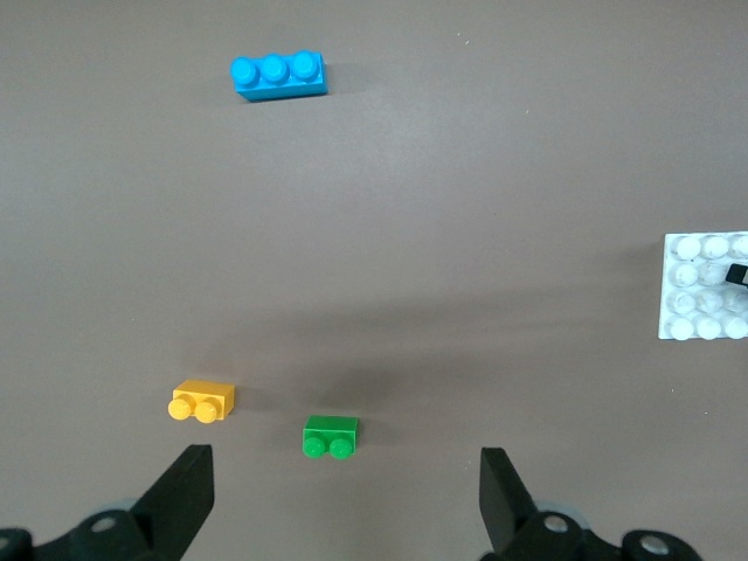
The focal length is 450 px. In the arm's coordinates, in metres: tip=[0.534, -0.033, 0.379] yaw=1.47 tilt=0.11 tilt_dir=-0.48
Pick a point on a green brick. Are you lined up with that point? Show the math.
Green brick: pixel (333, 438)
Spot straight below the gripper: (382, 275)
Gap right in the picture ≈ -0.059 m
Gap up in the picture ≈ -0.188 m
Picture right, in the arm's axes = (cos(yaw), sin(yaw)) = (cos(1.47), sin(1.47)) = (0.101, 0.995)
Picture up, in the arm's axes = (-sin(yaw), cos(yaw)) = (-0.995, 0.101)
Move = gap right × picture right + gap up × picture up = -0.059 × (0.101, 0.995) + (-0.188) × (-0.995, 0.101) = (0.181, -0.078) m
Goal = tip + move = (0.534, -0.033) + (0.181, -0.078) = (0.715, -0.111) m
Distance to move = √(0.181² + (-0.078)²) = 0.197 m
Lined up (within 0.02 m)? 0.197 ≥ 0.02, so no
